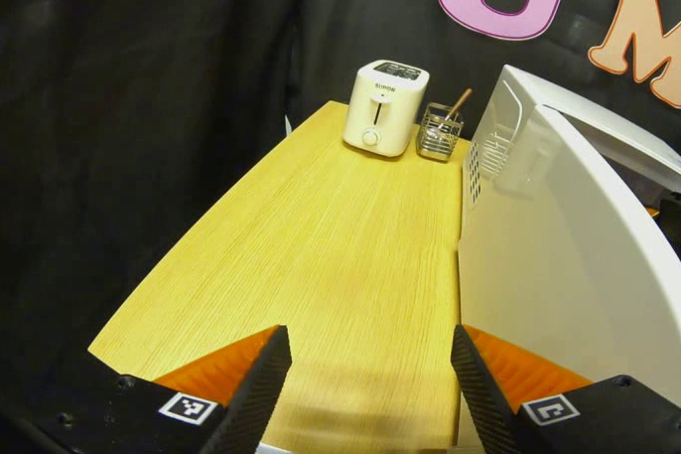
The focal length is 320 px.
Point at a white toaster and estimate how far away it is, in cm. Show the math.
Position in the image: (386, 107)
Edges: (351, 98), (416, 117)
Span in pixels = sqrt((416 - 351)^2 + (117 - 98)^2) = 68 px
Real span: about 12.0 cm
Depth = focal length * real span / span in pixels = 320 * 12.0 / 68 = 56.5 cm
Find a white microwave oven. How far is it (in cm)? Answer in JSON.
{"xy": [573, 268], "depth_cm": 16.7}
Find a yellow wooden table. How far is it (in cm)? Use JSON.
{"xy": [335, 258], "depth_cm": 36.4}
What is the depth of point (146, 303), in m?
0.236
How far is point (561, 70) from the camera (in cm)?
60.0
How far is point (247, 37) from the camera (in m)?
0.561
